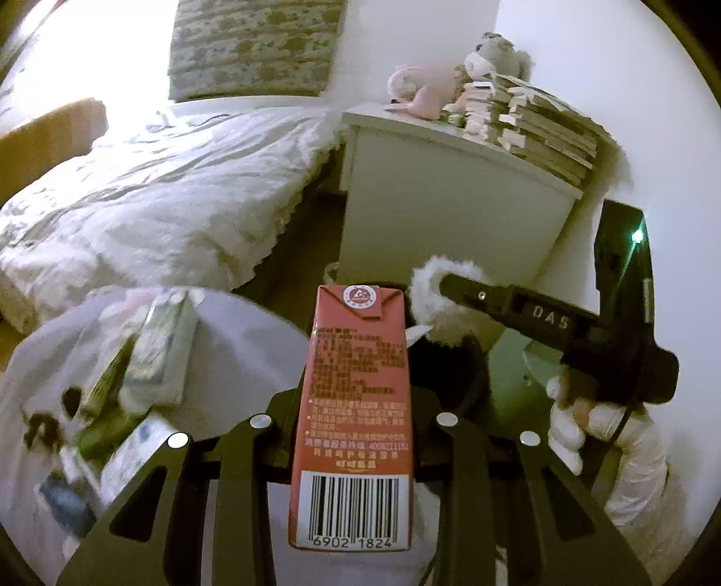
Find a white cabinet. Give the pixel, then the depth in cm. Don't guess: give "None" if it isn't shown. (x=441, y=198), 56.9 cm
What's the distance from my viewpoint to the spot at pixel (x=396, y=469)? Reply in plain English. The depth is 6.6 cm.
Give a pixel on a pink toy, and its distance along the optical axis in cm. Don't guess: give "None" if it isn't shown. (x=423, y=93), 62.4 cm
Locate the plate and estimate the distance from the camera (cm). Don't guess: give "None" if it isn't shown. None
